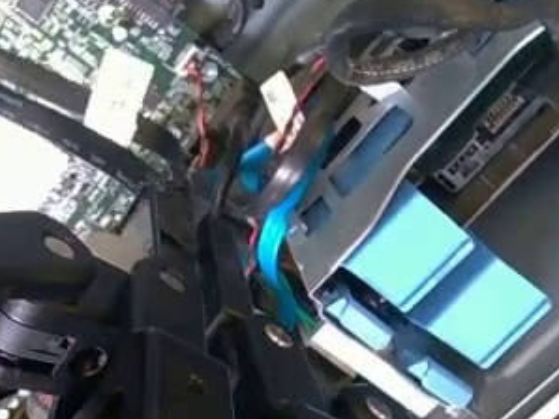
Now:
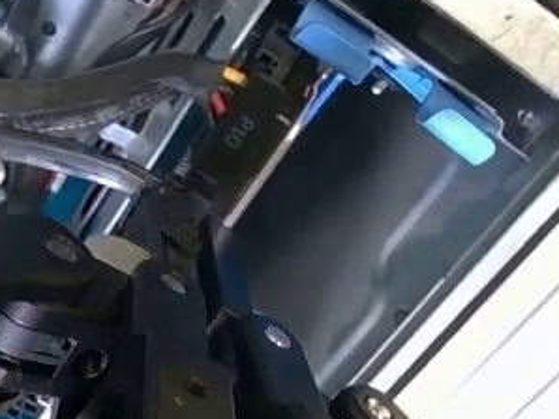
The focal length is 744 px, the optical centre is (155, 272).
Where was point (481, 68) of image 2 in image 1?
out of view
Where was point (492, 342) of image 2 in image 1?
out of view
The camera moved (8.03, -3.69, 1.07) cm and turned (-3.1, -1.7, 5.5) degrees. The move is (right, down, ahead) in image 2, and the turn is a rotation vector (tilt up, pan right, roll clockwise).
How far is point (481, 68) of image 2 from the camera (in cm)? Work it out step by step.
In image 1: out of view, so can't triangulate
Depth ≈ 14.9 cm
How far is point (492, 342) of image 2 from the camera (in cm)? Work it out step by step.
In image 1: out of view, so can't triangulate
Depth ≈ 36.5 cm
